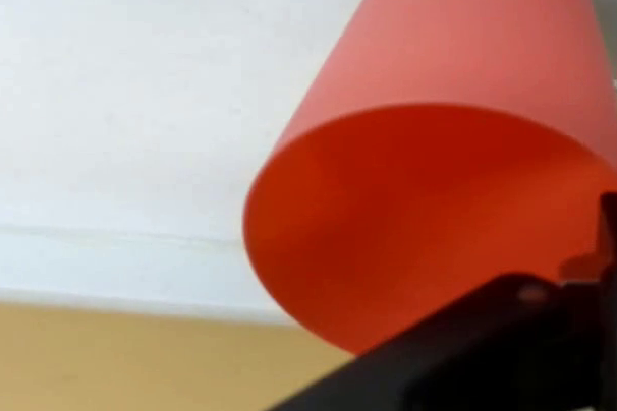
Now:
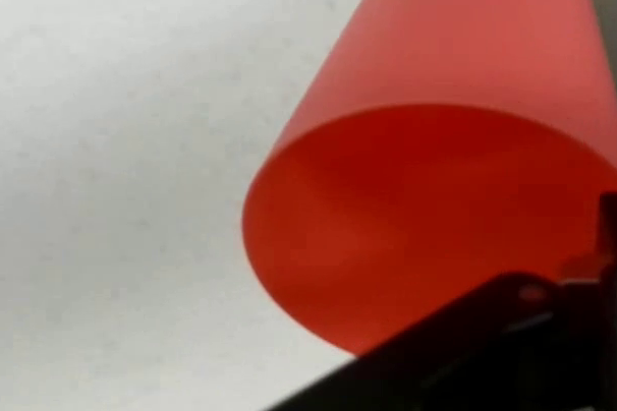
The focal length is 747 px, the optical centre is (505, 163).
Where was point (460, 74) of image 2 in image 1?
moved
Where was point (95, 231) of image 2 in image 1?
out of view
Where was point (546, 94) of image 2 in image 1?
moved
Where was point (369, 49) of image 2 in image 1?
moved
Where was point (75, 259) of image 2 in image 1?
out of view
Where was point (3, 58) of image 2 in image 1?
out of view
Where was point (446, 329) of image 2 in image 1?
on the gripper
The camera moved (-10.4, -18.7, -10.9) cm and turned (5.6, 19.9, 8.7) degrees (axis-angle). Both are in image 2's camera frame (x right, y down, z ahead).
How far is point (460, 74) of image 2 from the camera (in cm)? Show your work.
Match in image 1: it moved, so can't triangulate
Estimated depth ≈ 14.8 cm
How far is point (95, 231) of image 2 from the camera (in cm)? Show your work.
Match in image 1: out of view, so can't triangulate
Estimated depth ≈ 35.1 cm
